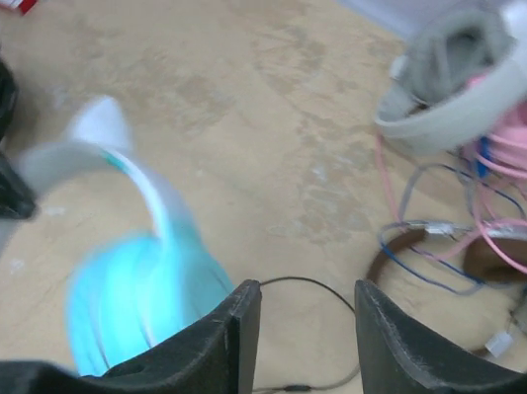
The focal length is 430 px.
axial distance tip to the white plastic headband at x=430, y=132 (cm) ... 26
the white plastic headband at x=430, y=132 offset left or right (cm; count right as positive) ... 11
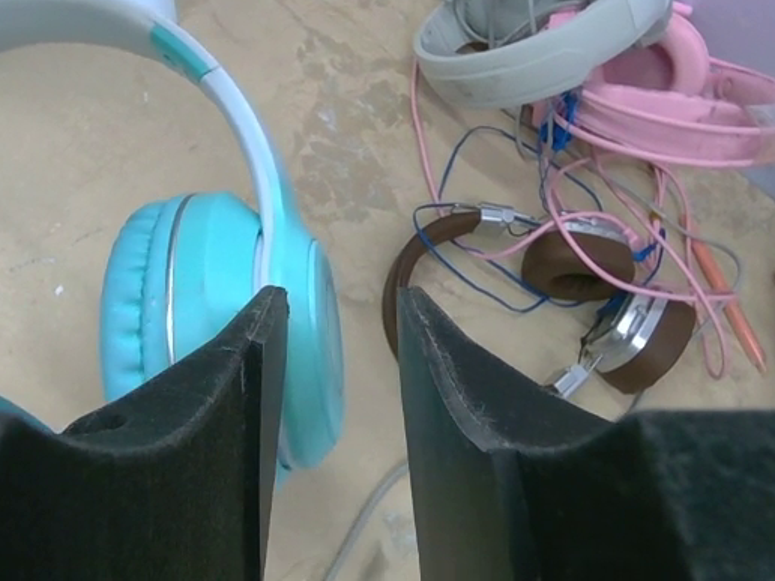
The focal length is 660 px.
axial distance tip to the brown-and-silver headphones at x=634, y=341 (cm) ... 14
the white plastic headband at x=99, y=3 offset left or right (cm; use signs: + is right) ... -7
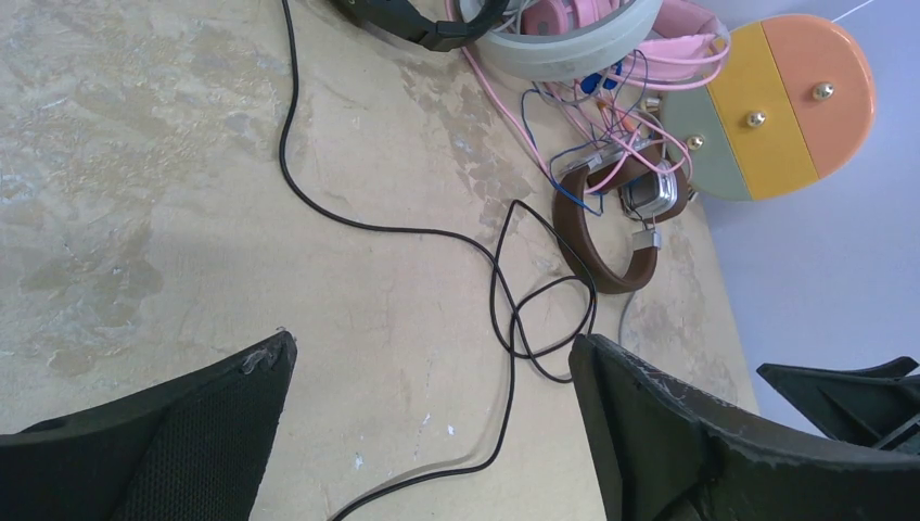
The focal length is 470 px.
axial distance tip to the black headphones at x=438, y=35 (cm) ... 28
